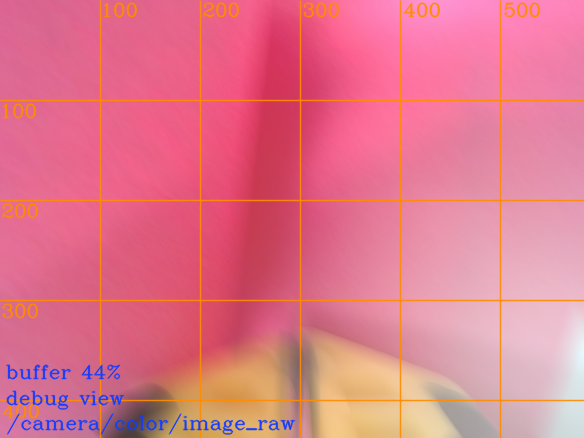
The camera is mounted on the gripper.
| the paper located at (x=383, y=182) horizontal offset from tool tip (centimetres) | right: 1.8 |
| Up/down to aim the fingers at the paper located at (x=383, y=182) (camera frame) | up |
